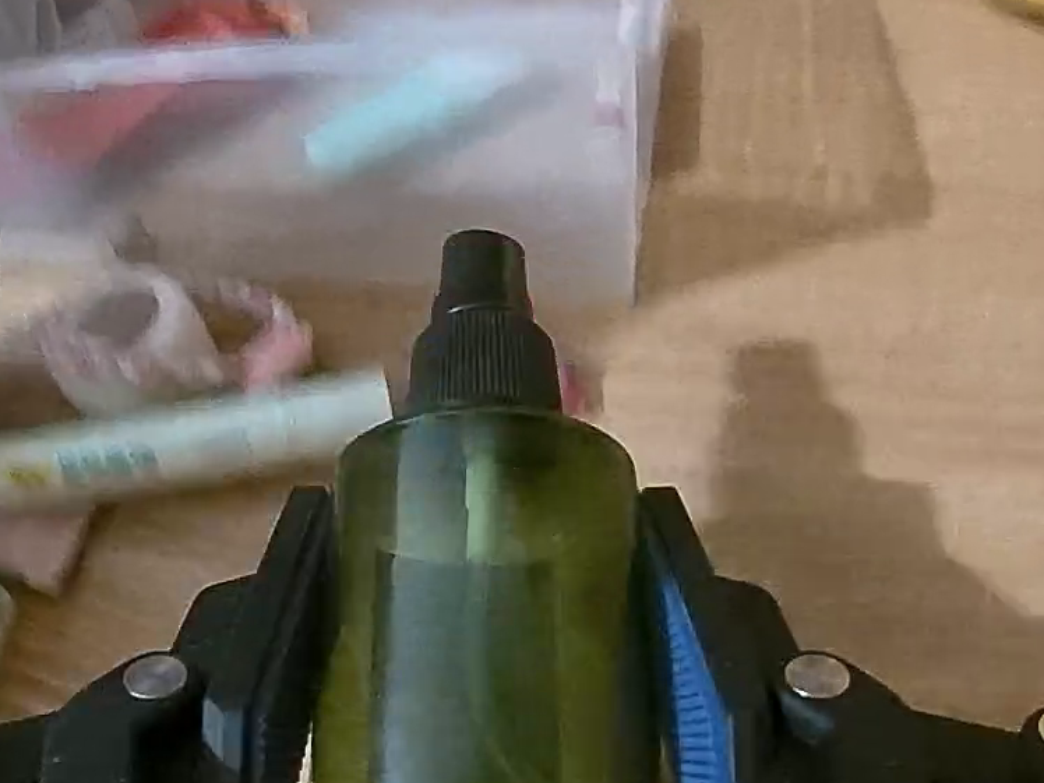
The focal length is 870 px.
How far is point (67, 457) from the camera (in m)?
0.172
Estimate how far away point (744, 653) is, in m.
0.080
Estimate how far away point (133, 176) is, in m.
0.207
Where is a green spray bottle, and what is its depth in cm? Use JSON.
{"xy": [486, 619], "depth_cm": 8.6}
